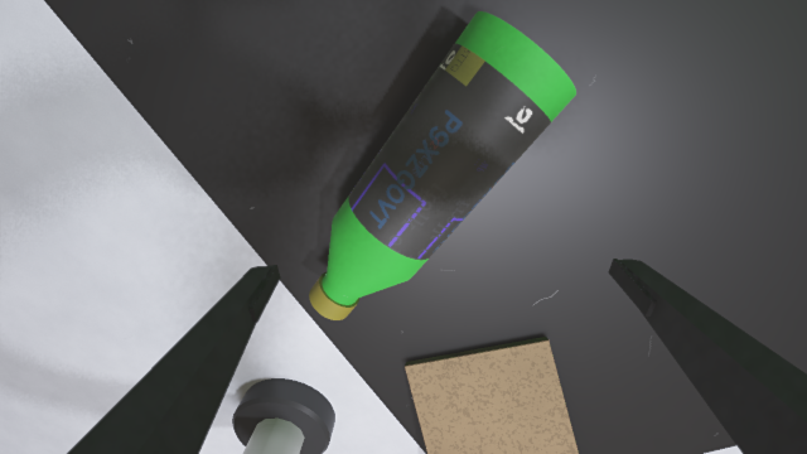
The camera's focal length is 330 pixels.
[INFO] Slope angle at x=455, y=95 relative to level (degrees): 35
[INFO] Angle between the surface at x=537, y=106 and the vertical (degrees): 63
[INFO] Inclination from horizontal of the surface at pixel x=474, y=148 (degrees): 6
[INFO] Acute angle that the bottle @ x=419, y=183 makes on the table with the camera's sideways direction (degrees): 54
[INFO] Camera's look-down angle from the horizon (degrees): 65
